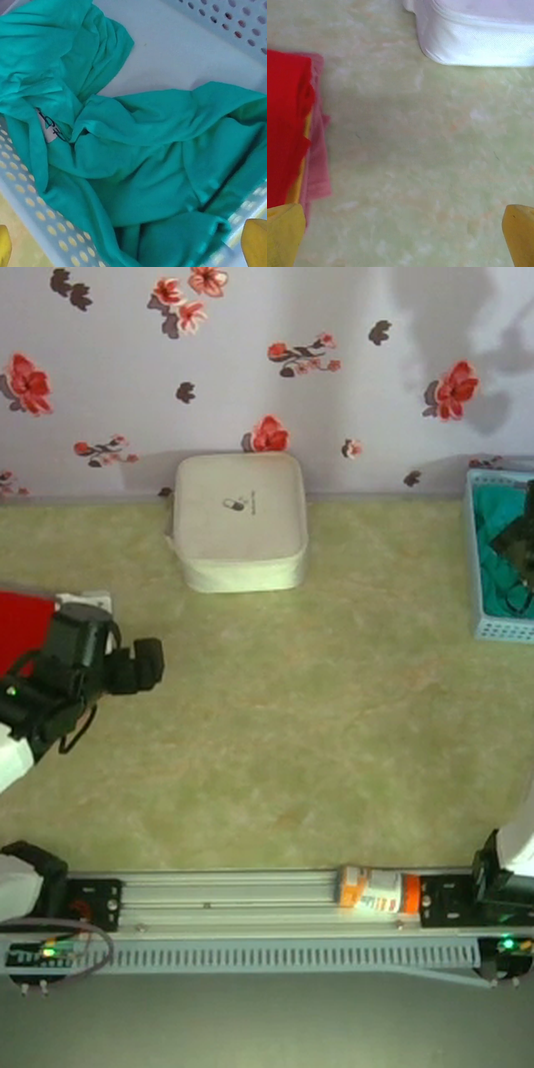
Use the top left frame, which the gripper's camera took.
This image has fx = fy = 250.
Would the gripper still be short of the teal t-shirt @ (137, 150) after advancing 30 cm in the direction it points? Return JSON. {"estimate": false}
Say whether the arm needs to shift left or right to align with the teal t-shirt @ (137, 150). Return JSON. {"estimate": "right"}
